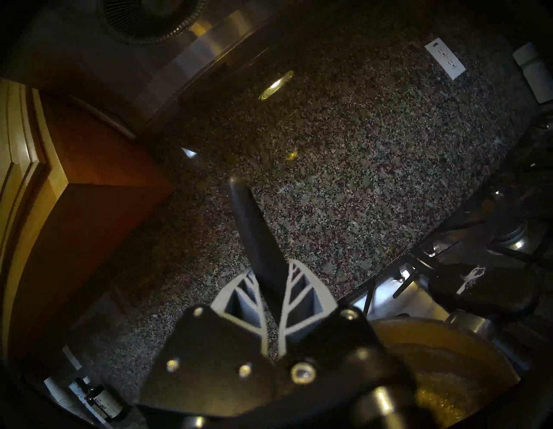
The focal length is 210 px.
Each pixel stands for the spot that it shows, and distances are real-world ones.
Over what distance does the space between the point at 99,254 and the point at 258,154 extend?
49.6 cm

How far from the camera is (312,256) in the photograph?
485mm

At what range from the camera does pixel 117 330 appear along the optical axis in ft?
1.87

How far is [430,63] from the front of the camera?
420mm

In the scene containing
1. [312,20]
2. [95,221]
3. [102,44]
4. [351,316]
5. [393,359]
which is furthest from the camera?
[312,20]

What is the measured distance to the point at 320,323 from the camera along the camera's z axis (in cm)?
7.2

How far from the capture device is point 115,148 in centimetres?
39.3

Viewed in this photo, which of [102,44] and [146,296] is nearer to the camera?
[102,44]

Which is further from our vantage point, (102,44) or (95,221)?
(95,221)

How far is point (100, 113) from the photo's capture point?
38.6 cm

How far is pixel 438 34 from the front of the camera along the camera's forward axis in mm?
407

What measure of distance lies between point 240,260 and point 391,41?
2.136 ft

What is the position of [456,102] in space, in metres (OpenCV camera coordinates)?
(0.449, -0.269, 0.421)

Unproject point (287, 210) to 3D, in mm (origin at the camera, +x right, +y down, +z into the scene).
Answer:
(34, -4, 485)

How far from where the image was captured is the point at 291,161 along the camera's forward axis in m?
0.48

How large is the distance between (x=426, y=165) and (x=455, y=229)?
0.568 feet

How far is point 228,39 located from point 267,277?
527 mm

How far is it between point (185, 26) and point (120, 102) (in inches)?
8.51

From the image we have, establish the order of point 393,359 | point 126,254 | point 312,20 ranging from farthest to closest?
point 126,254 → point 312,20 → point 393,359

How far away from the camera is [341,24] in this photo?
17.20 inches

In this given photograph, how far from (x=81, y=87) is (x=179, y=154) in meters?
0.25

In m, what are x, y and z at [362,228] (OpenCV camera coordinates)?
(0.204, 0.036, 0.469)

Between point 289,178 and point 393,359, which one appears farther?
point 289,178
